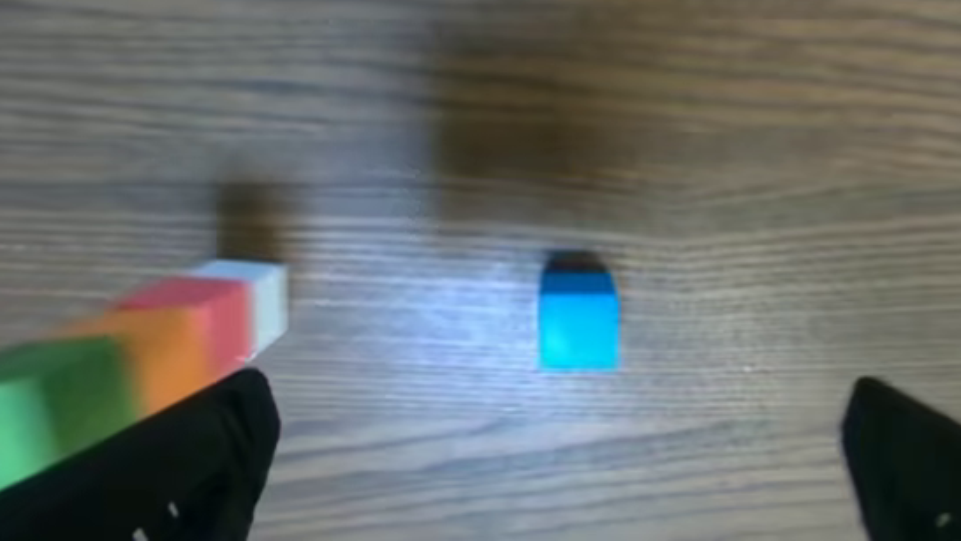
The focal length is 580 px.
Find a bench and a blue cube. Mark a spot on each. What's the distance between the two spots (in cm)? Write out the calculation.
Bench: pixel (836, 66), depth ≈ 19.8 cm
Blue cube: pixel (578, 325), depth ≈ 18.6 cm
Offset in the image plane ≈ 12.5 cm
Depth offset = 19.8 − 18.6 = 1.2 cm
Total distance = √(offset in the image plane² + depth offset²) = √(12.5² + 1.2²) = 12.6 cm
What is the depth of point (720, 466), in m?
0.22
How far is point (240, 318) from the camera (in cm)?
17.8
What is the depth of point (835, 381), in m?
0.22
